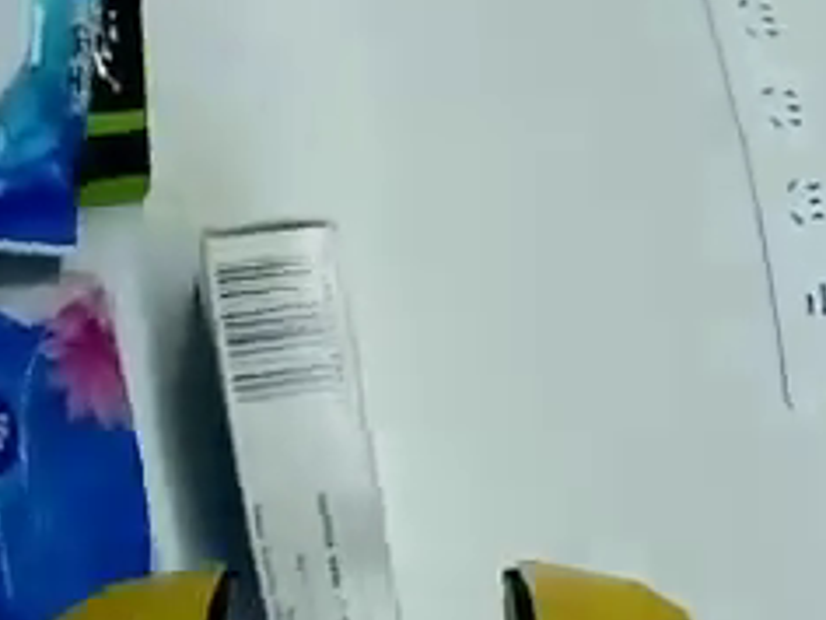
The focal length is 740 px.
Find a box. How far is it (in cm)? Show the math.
Location: (278, 313)
Endpoints: (245, 503), (376, 479)
Size in pixels = √((376 − 245)² + (503 − 479)²) = 133 px
True size ≈ 2.6 cm
Depth = focal length × true size ÷ size in pixels = 740 × 2.6 ÷ 133 = 14.5 cm
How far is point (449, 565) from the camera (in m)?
0.205
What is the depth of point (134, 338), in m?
0.194
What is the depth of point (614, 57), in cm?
25.5
